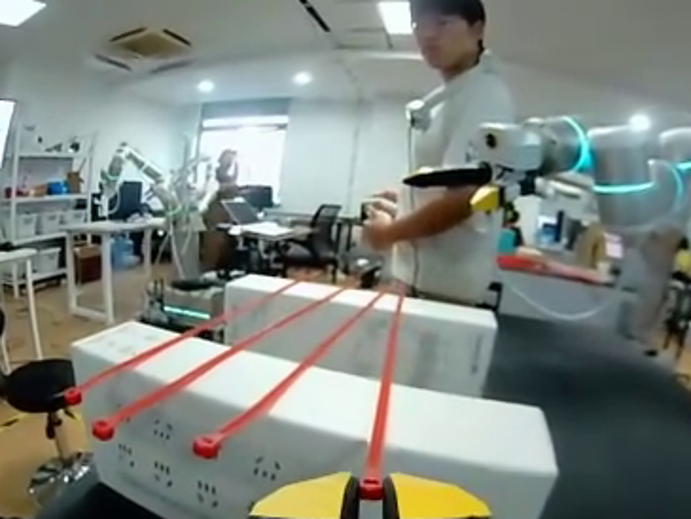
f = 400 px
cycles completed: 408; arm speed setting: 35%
<question>Distance from camera: which is greater, point (x=42, y=366) or the red strap at (x=381, y=393)?</question>
<answer>point (x=42, y=366)</answer>
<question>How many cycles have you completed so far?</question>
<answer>408 cycles</answer>
<question>Point (x=305, y=190) farther than point (x=330, y=447) by? [meters] Just the number.</question>
<answer>5.41</answer>
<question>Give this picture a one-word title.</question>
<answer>Workshop</answer>
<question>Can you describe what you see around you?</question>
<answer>I'm in a bright indoor workspace with robot arms, shelves, tables and chairs. In front of me, long red strips lie across two white boxes on a dark surface, and the yellow tips of my gripper are at the bottom of the view. A person in a light-coloured top stands behind the boxes, and someone else is near the window.</answer>
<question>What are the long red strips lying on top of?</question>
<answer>Two white boxes</answer>
